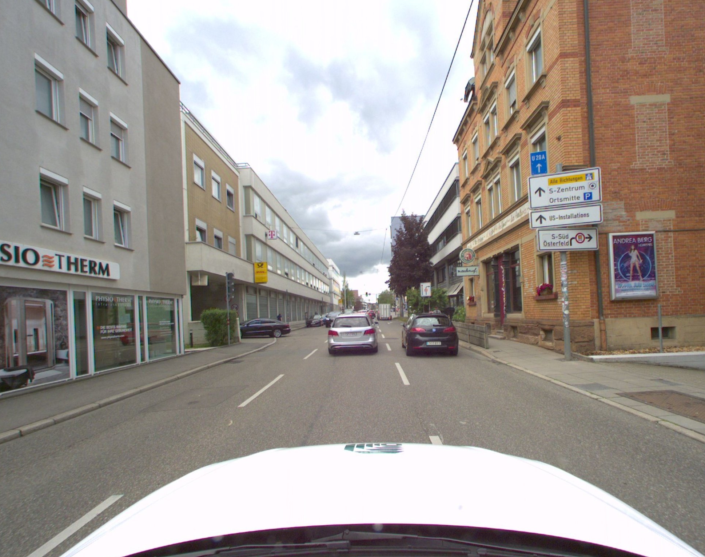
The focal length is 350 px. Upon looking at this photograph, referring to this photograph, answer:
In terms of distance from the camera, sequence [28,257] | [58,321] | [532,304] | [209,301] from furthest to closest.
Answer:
[209,301], [532,304], [58,321], [28,257]

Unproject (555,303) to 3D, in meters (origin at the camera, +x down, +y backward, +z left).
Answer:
(0.78, -10.63, -6.31)

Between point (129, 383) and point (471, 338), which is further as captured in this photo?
point (471, 338)

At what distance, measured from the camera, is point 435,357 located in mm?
11075

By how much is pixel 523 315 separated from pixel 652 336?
3.85 m

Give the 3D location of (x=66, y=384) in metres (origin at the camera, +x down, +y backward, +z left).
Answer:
(2.54, -8.62, 6.86)

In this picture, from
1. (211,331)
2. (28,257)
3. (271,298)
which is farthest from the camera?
(271,298)

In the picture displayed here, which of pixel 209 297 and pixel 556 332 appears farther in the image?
pixel 209 297

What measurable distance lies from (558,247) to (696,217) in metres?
4.40

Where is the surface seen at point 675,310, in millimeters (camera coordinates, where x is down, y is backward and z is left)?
(881, -9525, -9161)

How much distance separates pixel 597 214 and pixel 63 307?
46.6ft

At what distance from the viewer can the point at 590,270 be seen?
9.71 metres

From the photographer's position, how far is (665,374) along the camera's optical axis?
272 inches

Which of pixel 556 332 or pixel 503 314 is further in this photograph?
pixel 503 314

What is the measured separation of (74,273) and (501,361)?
11.9m

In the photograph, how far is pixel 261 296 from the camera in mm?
33835

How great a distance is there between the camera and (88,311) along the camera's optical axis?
10.4 metres

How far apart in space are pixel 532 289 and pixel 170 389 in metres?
11.5

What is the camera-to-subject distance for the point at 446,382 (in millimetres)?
7226

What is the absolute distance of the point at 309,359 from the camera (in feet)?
38.6

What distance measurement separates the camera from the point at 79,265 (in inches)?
390

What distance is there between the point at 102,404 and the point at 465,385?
7.21m

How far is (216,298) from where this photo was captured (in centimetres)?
2903
